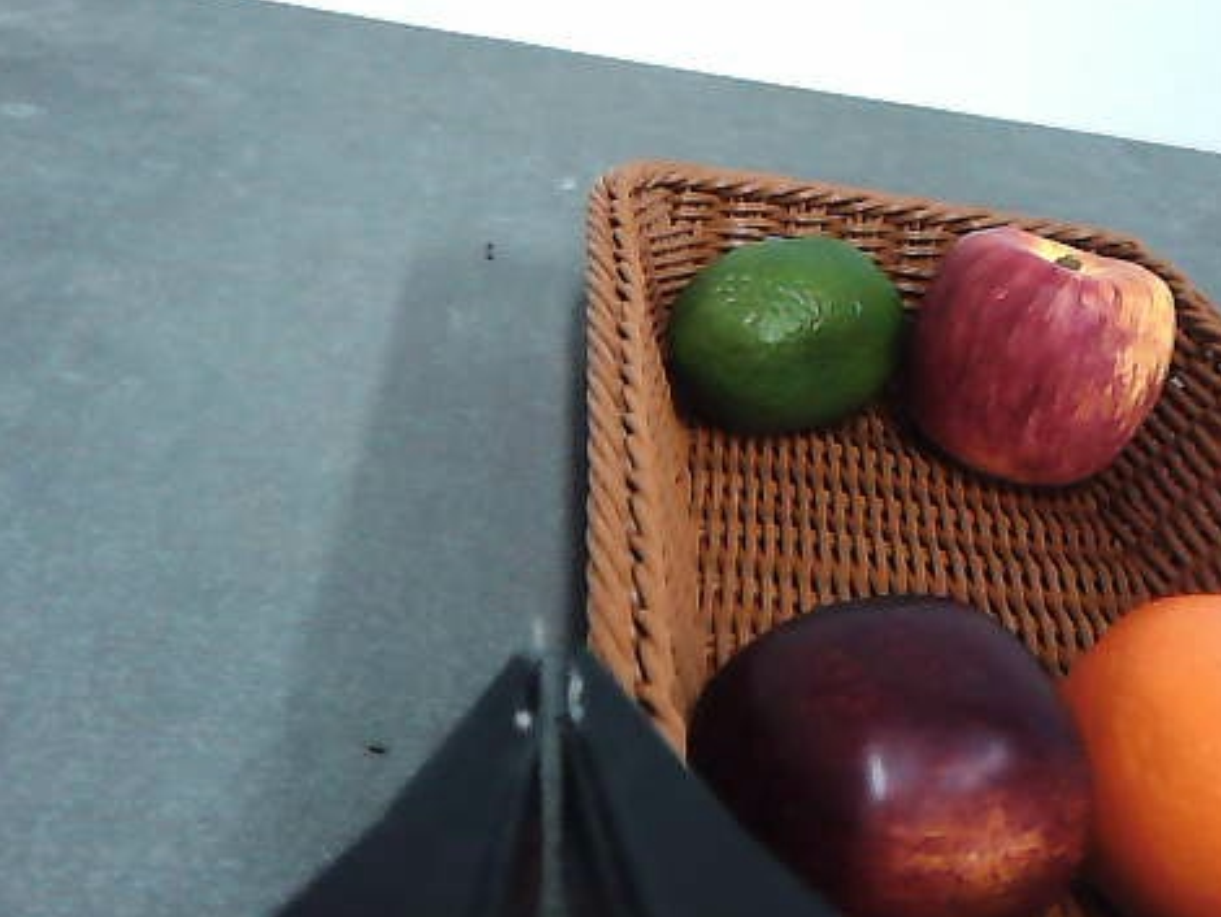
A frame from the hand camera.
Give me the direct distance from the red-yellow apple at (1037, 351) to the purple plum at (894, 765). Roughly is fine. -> 173 millimeters
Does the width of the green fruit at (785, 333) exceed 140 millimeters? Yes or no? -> no
